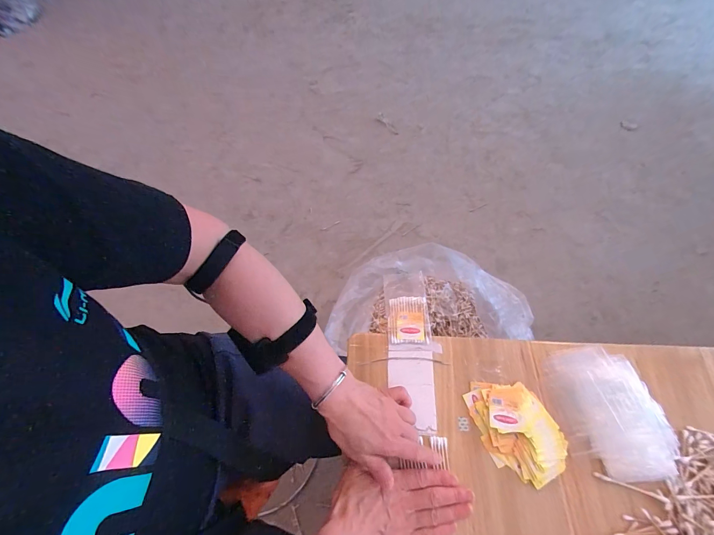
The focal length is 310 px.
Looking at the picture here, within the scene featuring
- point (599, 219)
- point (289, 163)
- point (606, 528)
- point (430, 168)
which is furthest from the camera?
point (289, 163)

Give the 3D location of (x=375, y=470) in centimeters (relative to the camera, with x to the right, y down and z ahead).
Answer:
(2.0, 23.0, 35.1)

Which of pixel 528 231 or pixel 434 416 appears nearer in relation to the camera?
pixel 434 416

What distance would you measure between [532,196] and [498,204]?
15.9 cm

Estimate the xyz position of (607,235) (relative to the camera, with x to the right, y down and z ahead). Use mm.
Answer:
(960, -123, 1190)

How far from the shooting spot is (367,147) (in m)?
1.68

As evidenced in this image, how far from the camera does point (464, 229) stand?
125.8 centimetres

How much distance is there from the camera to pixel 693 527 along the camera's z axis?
344 mm

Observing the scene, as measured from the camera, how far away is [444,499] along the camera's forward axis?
14.18 inches

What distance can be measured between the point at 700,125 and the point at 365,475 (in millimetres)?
2202

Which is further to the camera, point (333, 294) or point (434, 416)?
point (333, 294)

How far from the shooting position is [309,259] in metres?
1.23

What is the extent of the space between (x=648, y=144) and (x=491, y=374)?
5.640 feet

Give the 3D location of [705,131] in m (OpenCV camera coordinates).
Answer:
(1.648, -0.645, 1.470)

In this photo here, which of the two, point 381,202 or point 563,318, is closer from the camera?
point 563,318

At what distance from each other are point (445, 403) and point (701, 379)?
353mm

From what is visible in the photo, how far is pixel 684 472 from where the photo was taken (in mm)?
372

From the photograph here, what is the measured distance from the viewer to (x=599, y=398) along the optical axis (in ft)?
1.30

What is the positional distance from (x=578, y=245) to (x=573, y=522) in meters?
1.07

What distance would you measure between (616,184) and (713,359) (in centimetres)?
116.6

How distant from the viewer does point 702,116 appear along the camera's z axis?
60.13 inches

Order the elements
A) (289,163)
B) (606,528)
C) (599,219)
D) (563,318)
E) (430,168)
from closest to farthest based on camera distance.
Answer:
(606,528) < (563,318) < (599,219) < (430,168) < (289,163)

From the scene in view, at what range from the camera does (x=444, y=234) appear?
1245 millimetres
